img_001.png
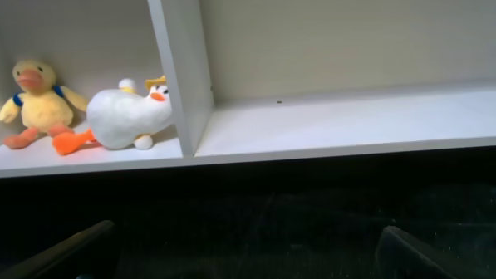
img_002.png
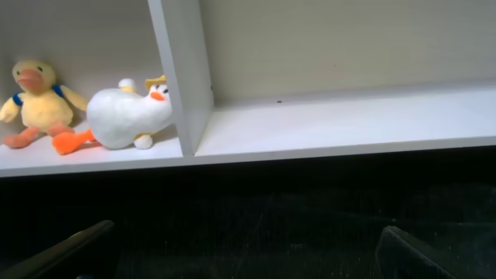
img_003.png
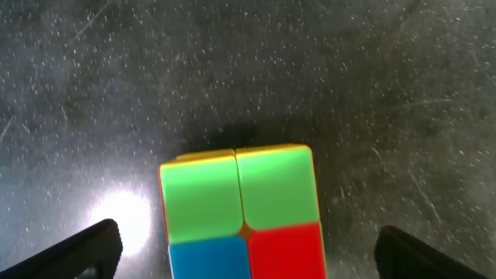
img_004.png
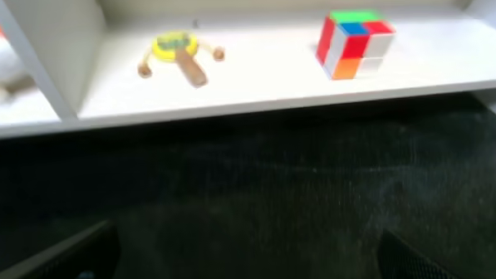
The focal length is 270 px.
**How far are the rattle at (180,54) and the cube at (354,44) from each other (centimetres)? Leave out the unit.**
17.8

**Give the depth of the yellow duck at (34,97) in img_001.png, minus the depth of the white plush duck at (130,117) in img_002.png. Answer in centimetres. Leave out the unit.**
7.2

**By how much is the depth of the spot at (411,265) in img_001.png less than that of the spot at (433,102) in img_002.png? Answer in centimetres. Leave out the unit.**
31.8

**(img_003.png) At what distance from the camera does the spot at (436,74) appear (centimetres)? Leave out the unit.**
15.4

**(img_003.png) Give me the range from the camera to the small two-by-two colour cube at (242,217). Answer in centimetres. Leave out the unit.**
10.3

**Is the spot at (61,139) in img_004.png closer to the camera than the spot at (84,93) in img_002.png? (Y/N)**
Y

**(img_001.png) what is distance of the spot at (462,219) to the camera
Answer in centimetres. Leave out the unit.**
30.8

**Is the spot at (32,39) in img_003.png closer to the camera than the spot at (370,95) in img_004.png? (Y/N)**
Y

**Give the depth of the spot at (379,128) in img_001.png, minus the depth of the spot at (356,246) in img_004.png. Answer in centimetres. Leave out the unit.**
8.1

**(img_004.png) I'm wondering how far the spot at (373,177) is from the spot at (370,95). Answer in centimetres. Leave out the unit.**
9.6

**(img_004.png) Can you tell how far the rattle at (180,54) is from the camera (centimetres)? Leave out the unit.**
29.6

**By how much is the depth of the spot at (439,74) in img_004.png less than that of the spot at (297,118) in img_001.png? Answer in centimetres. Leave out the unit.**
8.4

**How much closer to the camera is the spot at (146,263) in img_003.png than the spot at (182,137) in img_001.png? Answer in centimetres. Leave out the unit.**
17.6

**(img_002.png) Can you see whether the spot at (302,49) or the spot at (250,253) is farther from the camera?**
spot at (302,49)

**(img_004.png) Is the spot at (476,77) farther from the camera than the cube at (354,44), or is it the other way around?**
spot at (476,77)

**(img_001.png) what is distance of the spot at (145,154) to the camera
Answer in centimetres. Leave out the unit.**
33.9

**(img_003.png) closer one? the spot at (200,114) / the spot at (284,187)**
spot at (284,187)

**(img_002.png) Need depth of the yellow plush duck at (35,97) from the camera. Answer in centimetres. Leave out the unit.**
40.1

